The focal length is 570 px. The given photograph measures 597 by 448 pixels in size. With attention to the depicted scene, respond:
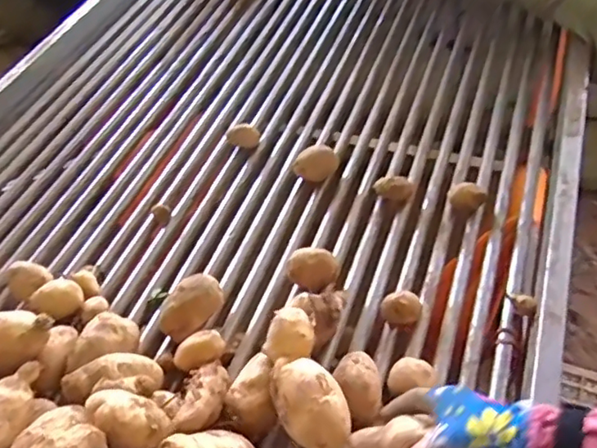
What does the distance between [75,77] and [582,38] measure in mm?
1022

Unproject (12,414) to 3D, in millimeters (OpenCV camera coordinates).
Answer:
(-293, 195, 587)

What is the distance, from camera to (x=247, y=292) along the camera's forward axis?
789mm

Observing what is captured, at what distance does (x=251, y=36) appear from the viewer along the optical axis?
1.30 meters

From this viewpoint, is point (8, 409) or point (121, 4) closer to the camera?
point (8, 409)

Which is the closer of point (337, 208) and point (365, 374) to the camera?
point (365, 374)

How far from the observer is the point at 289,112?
1045 millimetres

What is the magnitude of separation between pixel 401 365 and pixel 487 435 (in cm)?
16.7

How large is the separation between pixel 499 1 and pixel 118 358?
3.286 ft

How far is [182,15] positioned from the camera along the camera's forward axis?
1340mm

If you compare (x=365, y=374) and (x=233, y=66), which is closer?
(x=365, y=374)

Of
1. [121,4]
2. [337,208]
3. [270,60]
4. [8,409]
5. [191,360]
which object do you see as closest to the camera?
[8,409]

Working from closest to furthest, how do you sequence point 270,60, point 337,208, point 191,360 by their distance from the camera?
point 191,360 < point 337,208 < point 270,60

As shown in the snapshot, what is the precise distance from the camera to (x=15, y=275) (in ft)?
2.62

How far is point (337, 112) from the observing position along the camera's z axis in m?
1.04

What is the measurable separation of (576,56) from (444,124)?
0.29 meters

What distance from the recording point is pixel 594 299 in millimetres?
1846

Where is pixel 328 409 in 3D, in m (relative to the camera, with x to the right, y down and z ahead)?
(0.029, 0.177, 0.549)

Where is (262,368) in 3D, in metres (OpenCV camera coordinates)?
(-0.040, 0.161, 0.639)

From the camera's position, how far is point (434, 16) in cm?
123.7

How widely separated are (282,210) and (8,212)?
1.560 ft

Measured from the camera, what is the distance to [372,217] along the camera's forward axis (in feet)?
2.82

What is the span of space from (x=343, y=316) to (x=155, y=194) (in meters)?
0.40
